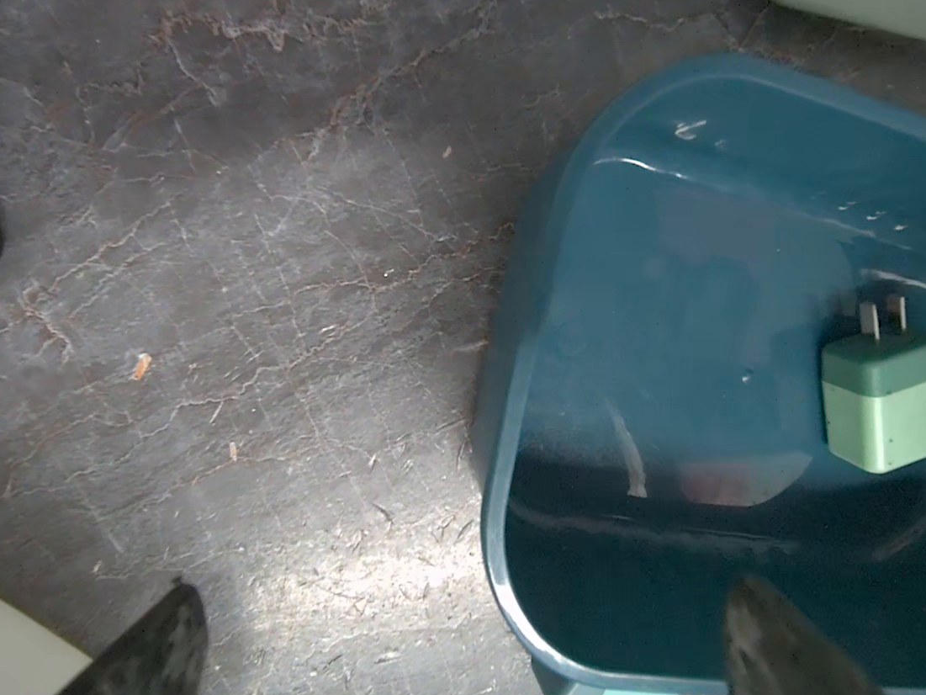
Give me the in-plane correction for aiming the gripper at the dark teal plastic tray at pixel (750, 200). [centimeters] Roughly is fine. Return JSON. Count right and up as positive. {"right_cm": 11, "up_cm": 3}
my fingertips and the pale green plug at pixel (885, 373): how far apart in centimeters? Roughly is fine. Return JSON. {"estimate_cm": 20}
How far away does the dark teal plastic tray at pixel (750, 200) sit from the point where this was shot in centimeters? Roughly is fine. Return JSON. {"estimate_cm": 22}
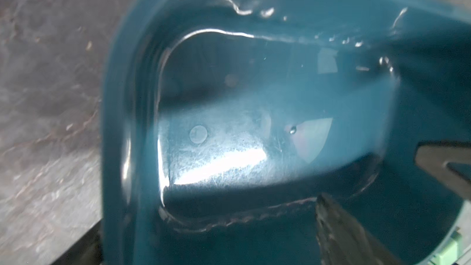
Give me the in-plane correction for aiming the gripper at the dark teal plastic tray at pixel (288, 71). [centimeters] Roughly is fine. Return JSON. Count right and up as positive. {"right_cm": 5, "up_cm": 4}
How far away does the dark teal plastic tray at pixel (288, 71) sit from the point where this was shot in centimeters? Roughly is fine. Return JSON. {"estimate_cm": 15}
